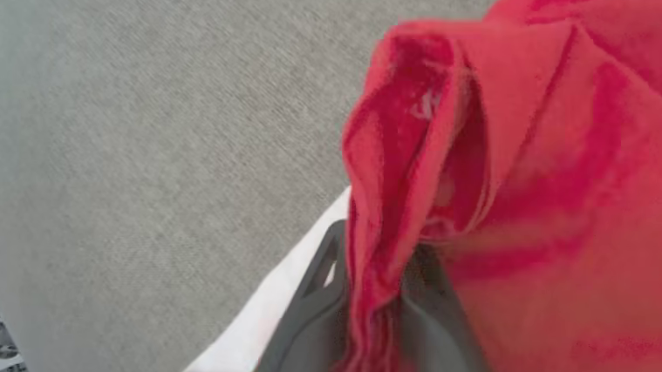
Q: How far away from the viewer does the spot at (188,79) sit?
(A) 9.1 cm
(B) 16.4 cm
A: (B)
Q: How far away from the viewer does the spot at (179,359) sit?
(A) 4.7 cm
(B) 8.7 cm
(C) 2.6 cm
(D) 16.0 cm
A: (D)
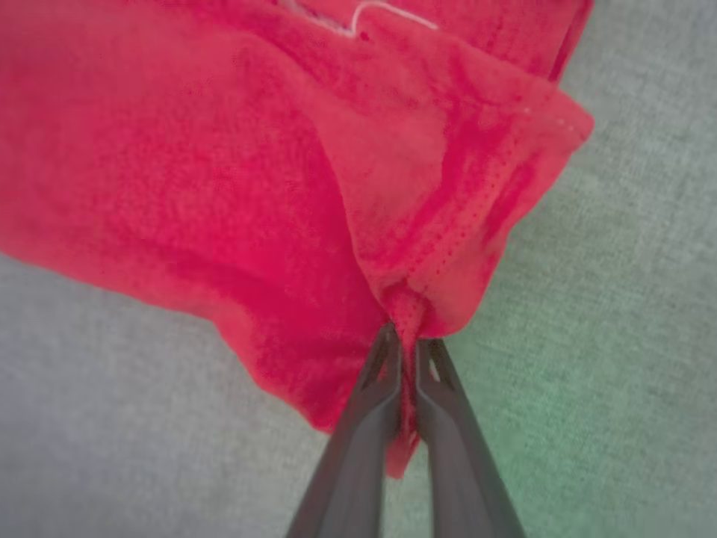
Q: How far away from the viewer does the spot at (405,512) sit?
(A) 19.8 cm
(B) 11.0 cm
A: (B)
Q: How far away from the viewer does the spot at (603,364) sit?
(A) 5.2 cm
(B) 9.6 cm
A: (B)
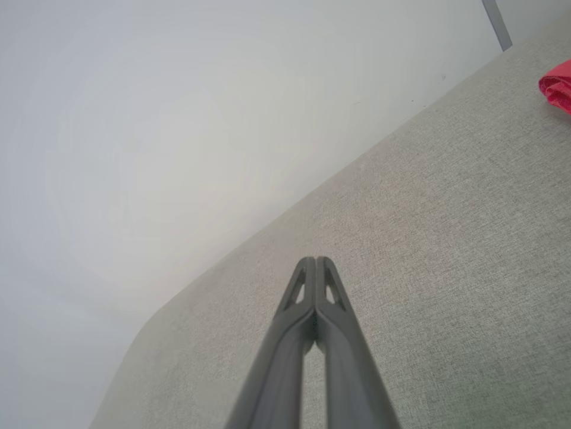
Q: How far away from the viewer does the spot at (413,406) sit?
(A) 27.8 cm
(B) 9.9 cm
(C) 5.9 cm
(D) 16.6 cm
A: (D)
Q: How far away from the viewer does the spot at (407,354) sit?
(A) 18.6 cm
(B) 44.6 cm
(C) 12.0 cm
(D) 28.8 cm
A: (A)
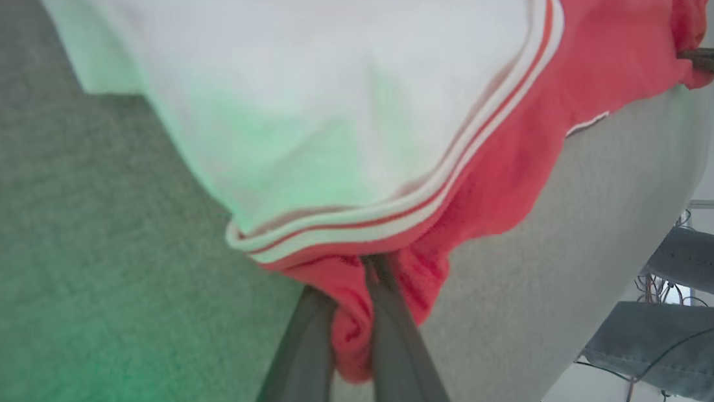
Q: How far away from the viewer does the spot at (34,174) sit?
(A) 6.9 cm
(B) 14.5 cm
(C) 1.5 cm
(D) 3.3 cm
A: (A)
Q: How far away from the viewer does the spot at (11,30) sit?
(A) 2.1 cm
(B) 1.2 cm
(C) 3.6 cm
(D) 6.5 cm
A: (D)
